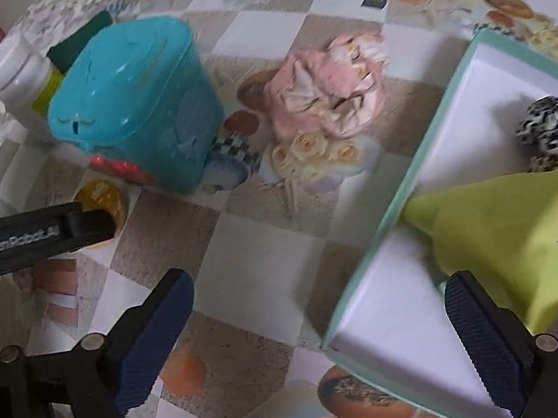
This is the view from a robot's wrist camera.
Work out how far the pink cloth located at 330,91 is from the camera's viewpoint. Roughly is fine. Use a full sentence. In this image, the depth of the pink cloth located at 330,91 is roughly 20 centimeters.
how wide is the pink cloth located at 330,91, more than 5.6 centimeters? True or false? true
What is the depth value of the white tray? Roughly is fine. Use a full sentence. The white tray appears at a camera distance of 16 centimeters.
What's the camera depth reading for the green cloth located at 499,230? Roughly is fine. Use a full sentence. In this image, the depth of the green cloth located at 499,230 is roughly 12 centimeters.
